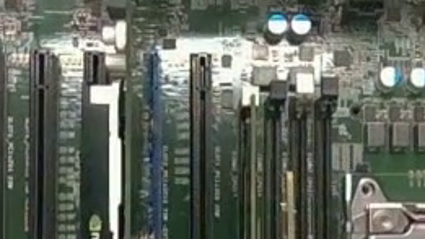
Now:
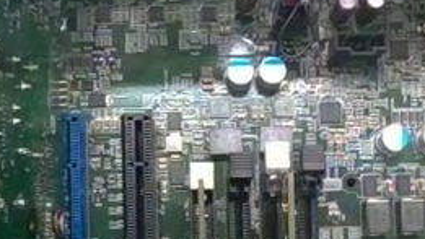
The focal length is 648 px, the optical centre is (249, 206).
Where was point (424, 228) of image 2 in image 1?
[409, 145]
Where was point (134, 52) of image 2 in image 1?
[197, 9]
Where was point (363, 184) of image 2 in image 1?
[365, 112]
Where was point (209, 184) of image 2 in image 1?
[255, 102]
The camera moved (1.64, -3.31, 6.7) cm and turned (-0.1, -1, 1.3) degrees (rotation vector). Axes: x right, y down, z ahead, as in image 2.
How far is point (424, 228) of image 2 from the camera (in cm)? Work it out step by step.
Same point in image 1: (409, 145)
Lens distortion: small
Without the rotation = (409, 145) rotated by (0.1, 1, -1.3) degrees = (420, 140)
Disparity in y = 140 - 228 = -88 px
Pixels from centre = 140 - 206 = -66 px
Depth = (focal length * move down - pixels from centre * move ahead) / disparity = (648 * (-3.31) - (-66) * 6.7) / (-88) = (-2144.88 - (-442.2)) / (-88) = -1702.68 / (-88) = 19.3 cm
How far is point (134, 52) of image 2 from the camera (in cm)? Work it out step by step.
Same point in image 1: (197, 9)
Lens distortion: small
Without the rotation = (197, 9) rotated by (0.1, 1, -1.3) degrees = (204, 9)
Disparity in x = 204 - 134 = 70 px
Pixels from centre = 204 - 249 = -45 px
Depth = (focal length * move right - pixels from centre * move ahead) / disparity = (648 * 1.64 - (-45) * 6.7) / 70 = (1062.72 - (-301.5)) / 70 = 1364.22 / 70 = 19.5 cm
